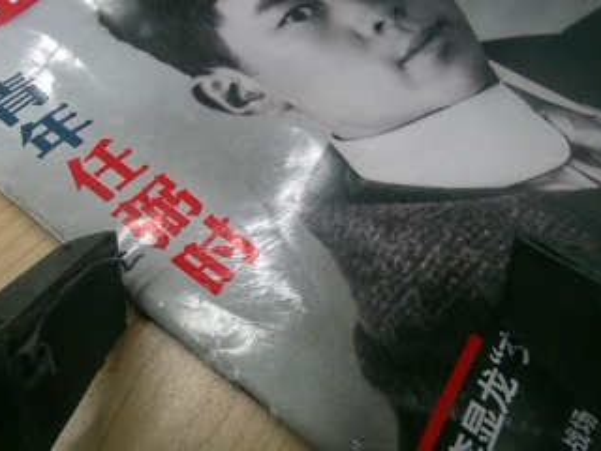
Tell me if the spot at 68,123 is farther away than the spot at 534,418.
=> Yes
